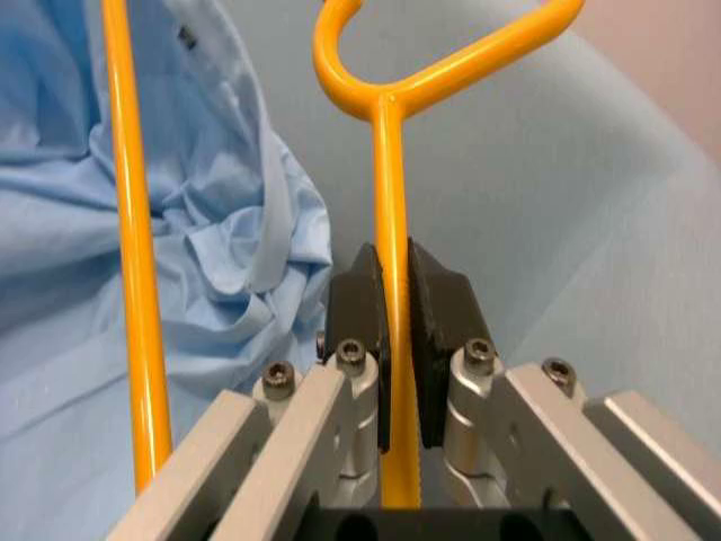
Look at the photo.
The camera's distance to the spot at pixel 227,410 comes out to 74 mm.
Comparing how far the spot at pixel 297,80 and the spot at pixel 71,356 are from the camera, the nearer is the spot at pixel 71,356.
Along the optical axis, the spot at pixel 477,262 lies beyond the spot at pixel 578,100 by 88 mm.
From the spot at pixel 297,80 to the spot at pixel 497,209 it is 335 mm.
Along the camera's viewing axis, the spot at pixel 497,209 is 512 mm out.
Relative to the camera, the spot at pixel 660,234 sits at a depth of 396 mm.
